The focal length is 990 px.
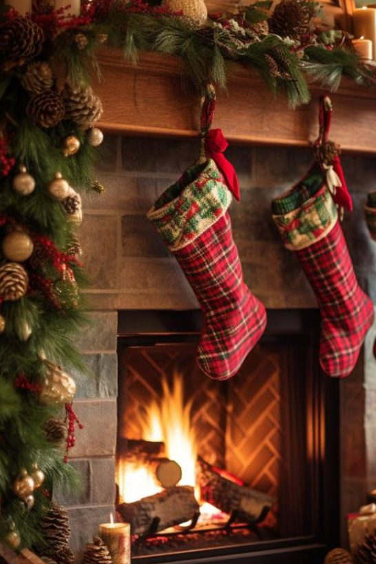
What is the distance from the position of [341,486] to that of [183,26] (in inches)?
56.7

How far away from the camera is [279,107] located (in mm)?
2668

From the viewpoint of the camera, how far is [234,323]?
2.58 metres

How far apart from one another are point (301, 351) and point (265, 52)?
0.93m

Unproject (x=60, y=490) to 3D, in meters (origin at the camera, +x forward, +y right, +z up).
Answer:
(2.45, -0.32, -0.52)

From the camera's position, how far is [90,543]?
2392 mm

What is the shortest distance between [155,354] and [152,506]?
1.45 feet

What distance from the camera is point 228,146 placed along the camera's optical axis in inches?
108

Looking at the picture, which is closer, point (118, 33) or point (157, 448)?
point (118, 33)

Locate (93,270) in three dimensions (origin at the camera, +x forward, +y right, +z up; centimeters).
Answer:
(252, -24, 3)

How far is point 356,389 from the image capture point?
117 inches

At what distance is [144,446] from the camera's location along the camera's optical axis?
2.88 metres

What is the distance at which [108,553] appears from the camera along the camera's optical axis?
93.7 inches

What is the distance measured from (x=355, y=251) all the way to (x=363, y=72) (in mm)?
559

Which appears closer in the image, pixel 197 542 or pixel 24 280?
pixel 24 280

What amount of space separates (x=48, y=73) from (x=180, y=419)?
120 cm

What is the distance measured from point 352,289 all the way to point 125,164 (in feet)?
2.48

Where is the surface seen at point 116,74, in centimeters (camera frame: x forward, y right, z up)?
(242, -17, 50)

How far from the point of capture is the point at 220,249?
253 centimetres

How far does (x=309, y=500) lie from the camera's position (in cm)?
296
